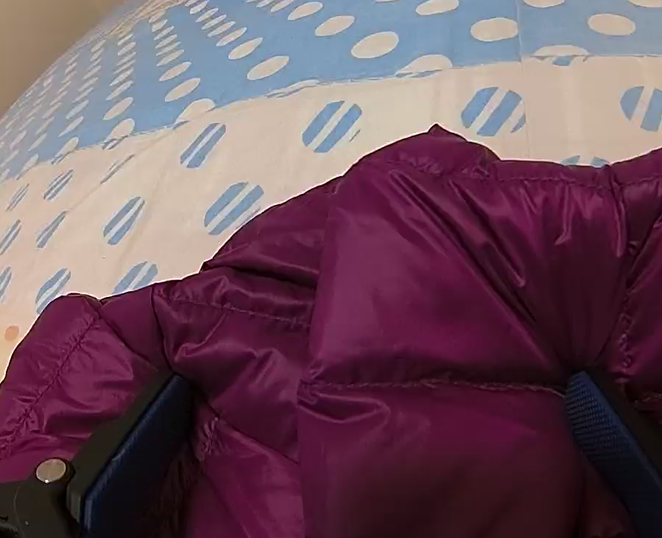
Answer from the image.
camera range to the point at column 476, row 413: 3.0 in
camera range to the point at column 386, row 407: 3.0 in
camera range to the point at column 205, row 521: 3.6 in
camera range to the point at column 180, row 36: 16.2 in
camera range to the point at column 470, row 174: 3.5 in
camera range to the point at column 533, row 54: 7.2 in
